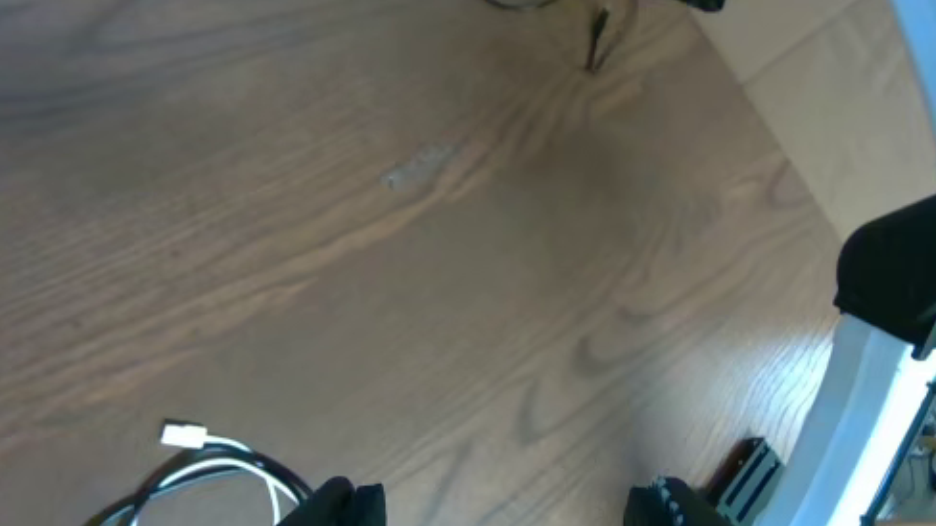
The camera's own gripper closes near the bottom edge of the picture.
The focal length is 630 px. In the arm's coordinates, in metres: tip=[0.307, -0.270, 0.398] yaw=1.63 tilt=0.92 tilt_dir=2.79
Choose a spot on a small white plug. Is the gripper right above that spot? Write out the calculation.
Small white plug: pixel (181, 434)
Going straight down, the gripper lands at: (232, 521)
Offset right in the picture ≈ -0.042 m
Offset up in the picture ≈ 0.057 m
Picture right, in the arm's axes = (cos(yaw), sin(yaw)) = (cos(1.63), sin(1.63)) = (-0.059, 0.998)
Picture up, in the arm's axes = (-sin(yaw), cos(yaw)) = (-0.998, -0.059)
Move = offset right × picture right + offset up × picture up = -0.042 × (-0.059, 0.998) + 0.057 × (-0.998, -0.059) = (-0.054, -0.045) m
Target = tip + move = (0.307, -0.270) + (-0.054, -0.045) = (0.253, -0.315) m
Distance to move = √((-0.054)² + (-0.045)²) = 0.070 m
Lined up (within 0.02 m)? 0.070 ≥ 0.02, so no
